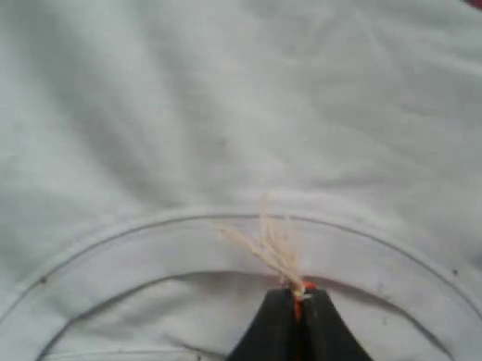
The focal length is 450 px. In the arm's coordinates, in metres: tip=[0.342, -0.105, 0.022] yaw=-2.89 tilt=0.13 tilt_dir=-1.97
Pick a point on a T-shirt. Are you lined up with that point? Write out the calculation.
T-shirt: at (417, 131)
Spot straight below the gripper: (292, 279)
Offset right in the picture ≈ 0.042 m
Offset up in the picture ≈ 0.045 m
Picture right, in the arm's axes = (cos(yaw), sin(yaw)) = (cos(-2.89), sin(-2.89)) = (-0.969, -0.249)
Picture up, in the arm's axes = (-sin(yaw), cos(yaw)) = (0.249, -0.969)
Move = offset right * picture right + offset up * picture up = 0.042 * (-0.969, -0.249) + 0.045 * (0.249, -0.969) = (-0.029, -0.054) m
New position = tip + move = (0.342, -0.105) + (-0.029, -0.054) = (0.313, -0.159) m
Distance to move = sqrt((-0.029)^2 + (-0.054)^2) = 0.061 m
Lined up (within 0.02 m)? 0.061 >= 0.02, so no
